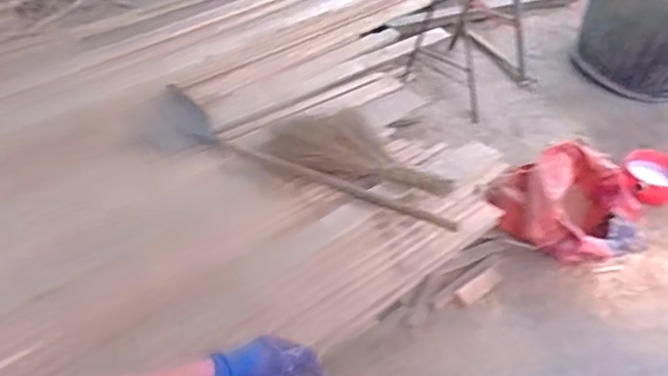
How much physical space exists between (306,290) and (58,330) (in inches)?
28.46

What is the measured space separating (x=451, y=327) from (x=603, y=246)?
1.736 feet

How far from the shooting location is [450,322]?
1638mm

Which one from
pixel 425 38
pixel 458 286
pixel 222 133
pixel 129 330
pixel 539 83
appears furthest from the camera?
pixel 539 83

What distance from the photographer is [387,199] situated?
1693 mm

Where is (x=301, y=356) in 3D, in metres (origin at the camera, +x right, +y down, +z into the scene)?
(-0.041, 0.210, 0.658)

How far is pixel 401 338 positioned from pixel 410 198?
0.437 metres

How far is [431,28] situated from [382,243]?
1.345m

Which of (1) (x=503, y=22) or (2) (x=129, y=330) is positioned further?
(1) (x=503, y=22)

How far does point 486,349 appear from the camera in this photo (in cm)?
158.8

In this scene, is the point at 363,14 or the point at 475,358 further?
the point at 363,14

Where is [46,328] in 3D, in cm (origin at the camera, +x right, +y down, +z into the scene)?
(-83.9, 41.0, 153.7)

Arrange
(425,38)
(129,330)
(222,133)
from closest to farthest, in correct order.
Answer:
1. (129,330)
2. (222,133)
3. (425,38)

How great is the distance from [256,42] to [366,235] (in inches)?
59.30

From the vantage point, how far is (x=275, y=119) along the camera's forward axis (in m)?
2.280

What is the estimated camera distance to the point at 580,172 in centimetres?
182.3

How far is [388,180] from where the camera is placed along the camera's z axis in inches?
68.11

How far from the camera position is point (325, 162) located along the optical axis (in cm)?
189.6

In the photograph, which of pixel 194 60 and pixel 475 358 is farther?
pixel 194 60

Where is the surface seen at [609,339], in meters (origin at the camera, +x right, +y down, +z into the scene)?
(0.835, 0.460, 1.600)

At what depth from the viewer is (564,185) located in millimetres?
1687

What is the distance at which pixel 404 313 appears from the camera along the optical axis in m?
1.630

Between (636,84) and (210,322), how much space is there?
6.933 feet
